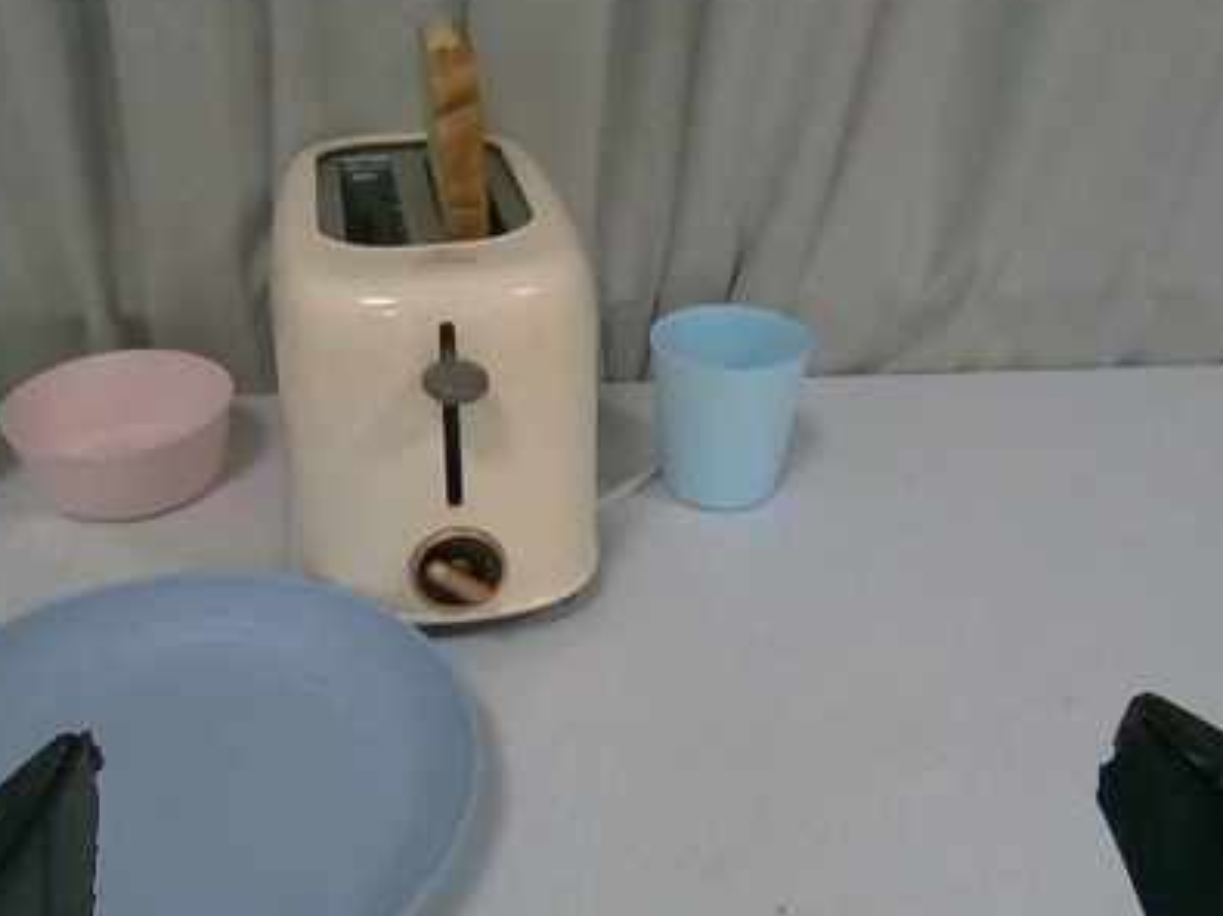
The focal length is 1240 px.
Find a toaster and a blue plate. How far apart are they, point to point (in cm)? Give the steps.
Toaster: at (435, 357), depth ≈ 46.1 cm
Blue plate: at (283, 728), depth ≈ 48.1 cm
Gap across the image ≈ 15.5 cm
Depth gap = 48.1 − 46.1 = 2.0 cm
Total distance = √(gap across the image² + depth gap²) = √(15.5² + 2.0²) = 15.6 cm
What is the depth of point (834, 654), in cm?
52.1
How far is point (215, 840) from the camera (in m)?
0.43
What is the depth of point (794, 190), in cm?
65.4
